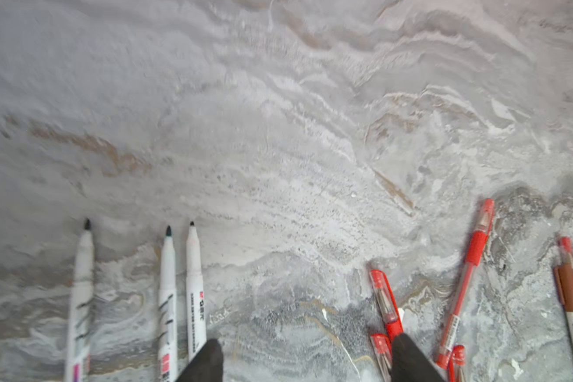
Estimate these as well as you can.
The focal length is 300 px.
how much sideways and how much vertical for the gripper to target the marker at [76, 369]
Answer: Left: 121 millimeters, down: 64 millimeters
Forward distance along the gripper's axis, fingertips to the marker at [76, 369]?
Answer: 34 millimeters
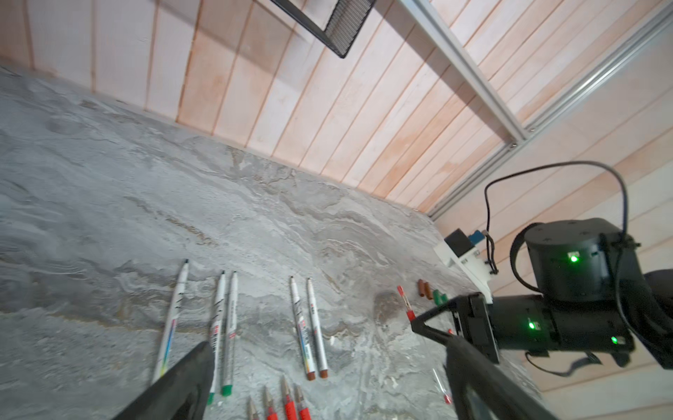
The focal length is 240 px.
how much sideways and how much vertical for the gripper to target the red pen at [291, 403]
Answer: Left: 42 millimeters, down: 196 millimeters
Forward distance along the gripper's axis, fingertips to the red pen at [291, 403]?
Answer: 78 millimeters
